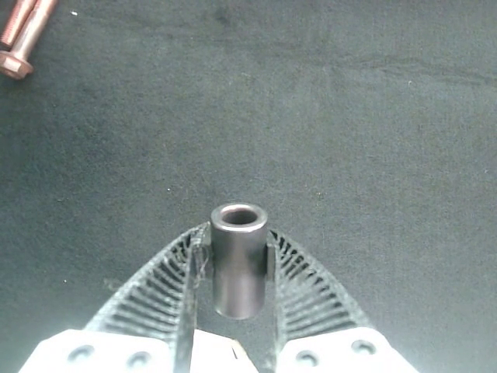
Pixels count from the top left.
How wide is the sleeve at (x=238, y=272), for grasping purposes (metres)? 0.02m
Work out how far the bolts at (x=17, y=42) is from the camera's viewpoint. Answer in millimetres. 233mm
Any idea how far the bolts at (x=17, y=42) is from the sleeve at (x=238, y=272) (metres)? 0.22m
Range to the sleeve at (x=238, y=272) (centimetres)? 12cm
